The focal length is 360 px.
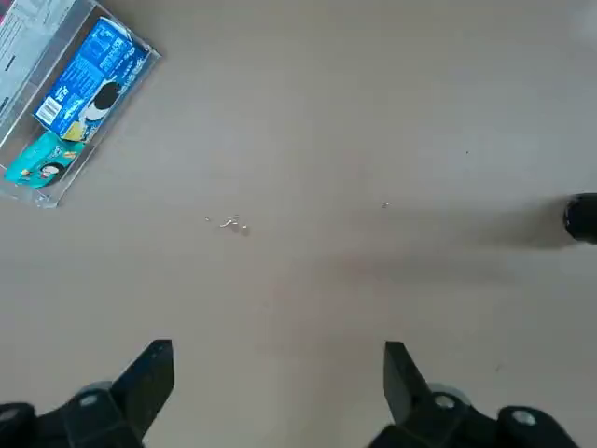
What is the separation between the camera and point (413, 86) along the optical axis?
0.594 metres

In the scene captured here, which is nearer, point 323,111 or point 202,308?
point 323,111

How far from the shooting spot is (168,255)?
62.8 cm

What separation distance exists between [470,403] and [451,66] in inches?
23.81

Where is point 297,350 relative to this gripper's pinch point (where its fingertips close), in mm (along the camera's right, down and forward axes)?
(3, 169, 500)

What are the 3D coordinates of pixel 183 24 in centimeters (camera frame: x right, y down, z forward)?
(-18.7, -32.7, 57.4)

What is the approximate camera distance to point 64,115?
526mm

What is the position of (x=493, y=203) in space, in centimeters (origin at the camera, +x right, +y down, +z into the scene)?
(33.5, -4.5, 62.3)

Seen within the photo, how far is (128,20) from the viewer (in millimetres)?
570

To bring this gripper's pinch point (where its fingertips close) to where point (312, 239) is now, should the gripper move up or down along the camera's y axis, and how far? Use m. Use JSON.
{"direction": "up", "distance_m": 0.033}

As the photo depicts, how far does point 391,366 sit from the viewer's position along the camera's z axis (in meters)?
0.129

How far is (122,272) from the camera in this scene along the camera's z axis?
0.631 m

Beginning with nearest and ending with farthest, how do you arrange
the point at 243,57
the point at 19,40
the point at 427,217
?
the point at 19,40, the point at 243,57, the point at 427,217

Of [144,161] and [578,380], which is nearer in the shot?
[144,161]

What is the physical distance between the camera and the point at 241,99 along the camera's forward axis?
0.593 m

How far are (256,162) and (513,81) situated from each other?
447mm

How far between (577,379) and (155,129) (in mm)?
882

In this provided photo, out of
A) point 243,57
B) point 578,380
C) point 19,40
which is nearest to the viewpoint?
point 19,40

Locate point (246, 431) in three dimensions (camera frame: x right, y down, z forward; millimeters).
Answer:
(-100, 382, 677)

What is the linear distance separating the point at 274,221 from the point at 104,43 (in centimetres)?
36.4

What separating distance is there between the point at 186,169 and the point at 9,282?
37.3 centimetres

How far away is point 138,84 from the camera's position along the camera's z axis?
23.03 inches

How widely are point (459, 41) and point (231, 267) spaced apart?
53.4cm

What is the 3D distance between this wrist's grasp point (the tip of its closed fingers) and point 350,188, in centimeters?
48.5

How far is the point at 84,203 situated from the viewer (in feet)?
2.011

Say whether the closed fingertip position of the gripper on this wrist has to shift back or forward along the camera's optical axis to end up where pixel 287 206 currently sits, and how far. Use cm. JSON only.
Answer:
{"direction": "forward", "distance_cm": 46.4}

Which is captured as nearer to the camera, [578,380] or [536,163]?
[536,163]
